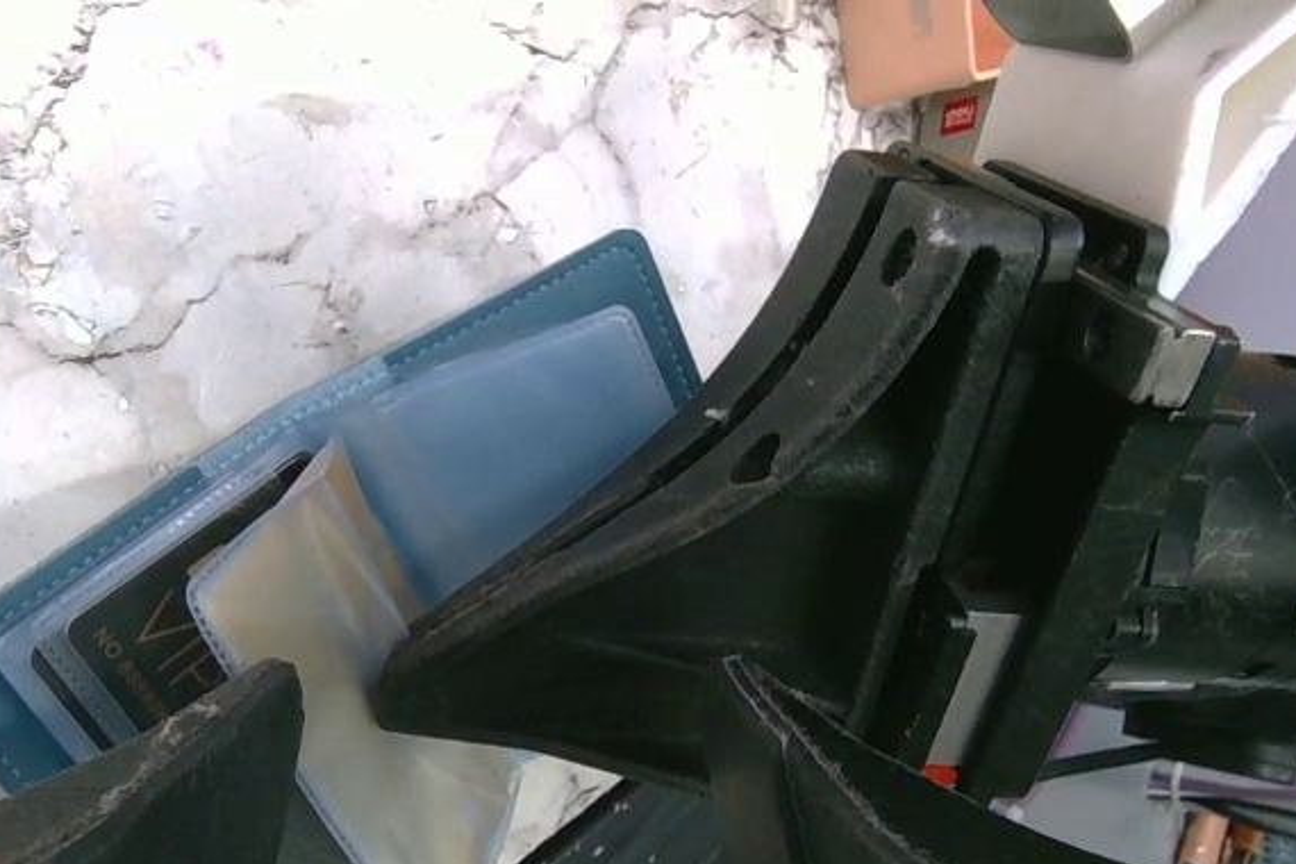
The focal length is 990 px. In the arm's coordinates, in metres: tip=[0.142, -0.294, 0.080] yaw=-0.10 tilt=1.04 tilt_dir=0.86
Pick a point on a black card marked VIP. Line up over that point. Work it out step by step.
Black card marked VIP: at (137, 642)
Going straight down, the gripper lands at: (414, 662)
Offset right in the picture ≈ -0.030 m
Offset up in the picture ≈ 0.002 m
Picture right, in the arm's axes = (cos(yaw), sin(yaw)) = (cos(-0.10), sin(-0.10)) = (0.995, -0.100)
Picture up, in the arm's axes = (-sin(yaw), cos(yaw)) = (0.100, 0.995)
Move = offset right · picture right + offset up · picture up = -0.030 · (0.995, -0.100) + 0.002 · (0.100, 0.995) = (-0.030, 0.005) m
Target = tip + move = (0.142, -0.294) + (-0.030, 0.005) = (0.112, -0.289) m
Length of the move = √((-0.030)² + 0.005²) = 0.030 m
Lined up to begin with (within 0.02 m)? 0.030 ≥ 0.02, so no
